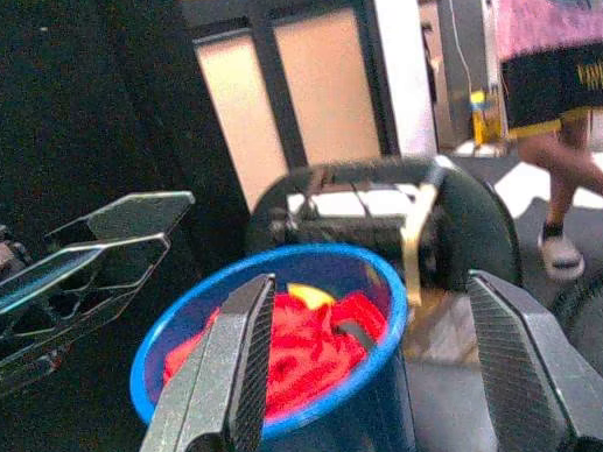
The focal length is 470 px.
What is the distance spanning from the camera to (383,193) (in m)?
0.634

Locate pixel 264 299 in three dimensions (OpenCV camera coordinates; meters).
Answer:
(-0.008, 0.015, 0.100)

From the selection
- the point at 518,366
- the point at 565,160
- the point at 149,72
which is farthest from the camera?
the point at 565,160

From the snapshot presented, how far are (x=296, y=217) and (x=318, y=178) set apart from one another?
2.95 inches

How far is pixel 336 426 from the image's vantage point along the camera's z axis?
1.326ft

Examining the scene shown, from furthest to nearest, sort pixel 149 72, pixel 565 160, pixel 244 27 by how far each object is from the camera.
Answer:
pixel 565 160 > pixel 244 27 > pixel 149 72

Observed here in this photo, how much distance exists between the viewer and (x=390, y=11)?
1.301 m

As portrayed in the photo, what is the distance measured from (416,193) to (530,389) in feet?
1.800

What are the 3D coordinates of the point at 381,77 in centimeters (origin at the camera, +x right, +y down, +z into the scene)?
(22.7, -41.6, 132.5)

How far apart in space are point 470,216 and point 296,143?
2.253 feet

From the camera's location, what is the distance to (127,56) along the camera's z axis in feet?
2.144

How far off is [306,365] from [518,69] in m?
1.108

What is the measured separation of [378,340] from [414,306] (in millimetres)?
75

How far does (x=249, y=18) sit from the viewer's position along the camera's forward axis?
1077 mm

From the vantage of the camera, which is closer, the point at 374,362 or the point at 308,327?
the point at 374,362

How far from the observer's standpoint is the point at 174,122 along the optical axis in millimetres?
714

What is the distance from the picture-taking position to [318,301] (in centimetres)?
65.0

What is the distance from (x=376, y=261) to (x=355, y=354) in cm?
11.0

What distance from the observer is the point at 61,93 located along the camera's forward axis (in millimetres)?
610

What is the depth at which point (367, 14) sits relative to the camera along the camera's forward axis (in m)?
1.268

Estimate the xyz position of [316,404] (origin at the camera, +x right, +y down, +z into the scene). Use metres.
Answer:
(0.013, 0.145, 0.387)

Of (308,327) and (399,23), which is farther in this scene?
(399,23)

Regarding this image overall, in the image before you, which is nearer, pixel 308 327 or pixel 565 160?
pixel 308 327
